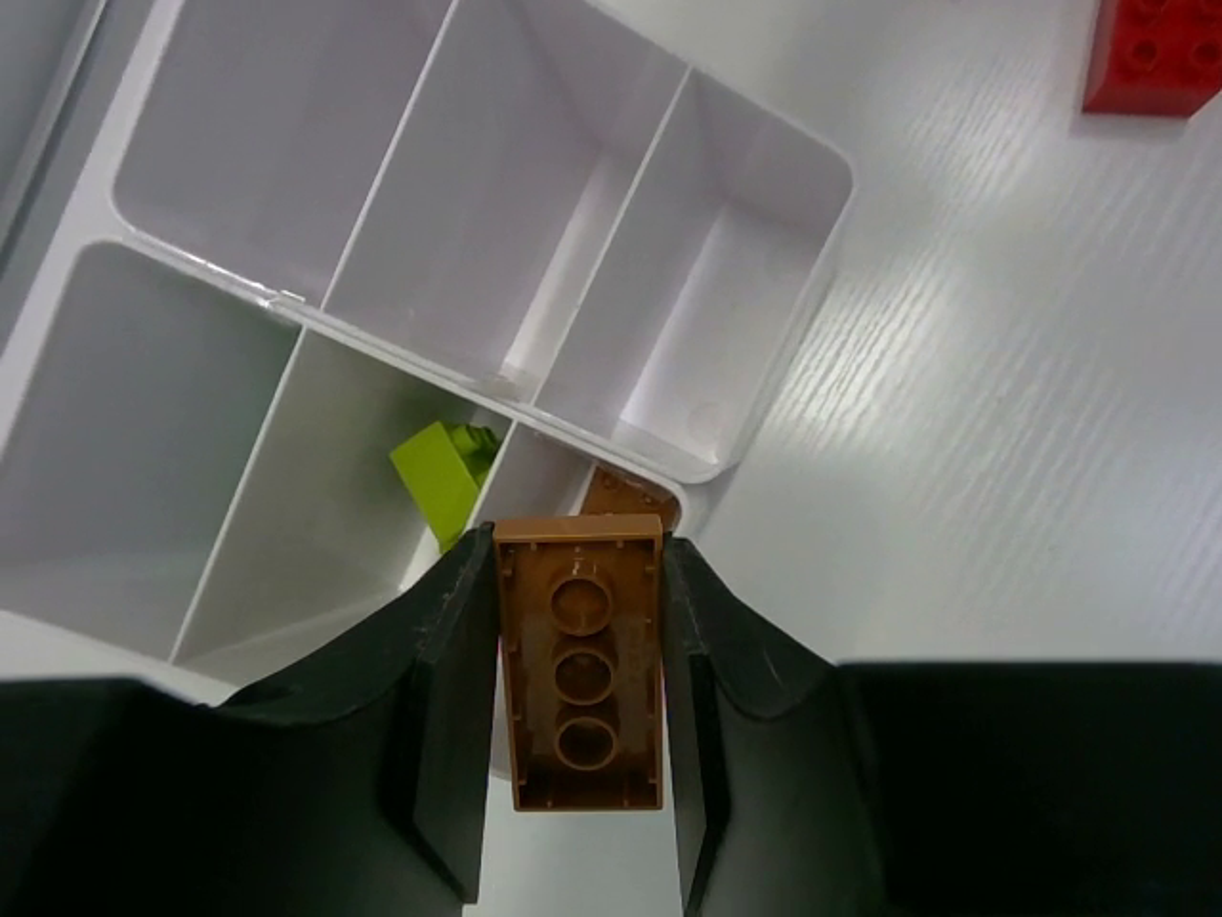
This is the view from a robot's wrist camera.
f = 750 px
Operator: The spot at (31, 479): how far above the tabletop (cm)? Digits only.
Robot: 12.6
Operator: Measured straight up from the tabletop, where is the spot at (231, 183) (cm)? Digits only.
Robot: 10.6
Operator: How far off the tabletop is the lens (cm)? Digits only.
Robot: 26.8
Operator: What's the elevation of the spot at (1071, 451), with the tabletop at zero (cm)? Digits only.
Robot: 0.0
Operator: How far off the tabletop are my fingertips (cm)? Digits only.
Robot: 12.4
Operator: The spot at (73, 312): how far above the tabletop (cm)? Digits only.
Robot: 13.0
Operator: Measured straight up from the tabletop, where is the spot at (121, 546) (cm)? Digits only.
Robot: 9.6
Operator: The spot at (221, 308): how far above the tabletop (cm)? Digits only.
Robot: 9.2
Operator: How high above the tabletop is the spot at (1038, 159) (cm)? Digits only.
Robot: 0.0
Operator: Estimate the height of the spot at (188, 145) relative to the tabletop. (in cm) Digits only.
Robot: 12.1
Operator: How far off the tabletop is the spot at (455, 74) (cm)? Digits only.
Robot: 10.4
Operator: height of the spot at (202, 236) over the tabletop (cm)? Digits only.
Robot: 11.2
